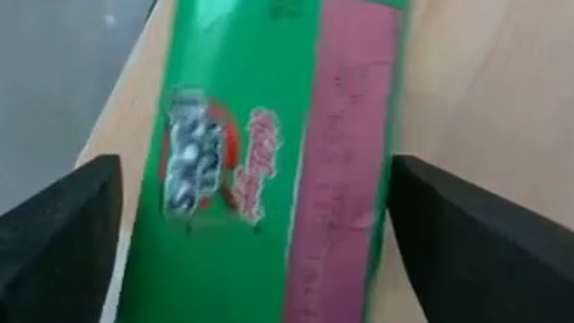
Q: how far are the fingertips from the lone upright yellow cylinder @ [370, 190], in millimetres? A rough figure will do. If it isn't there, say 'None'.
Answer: None
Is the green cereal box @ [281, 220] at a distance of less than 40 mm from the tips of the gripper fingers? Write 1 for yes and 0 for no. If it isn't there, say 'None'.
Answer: 1
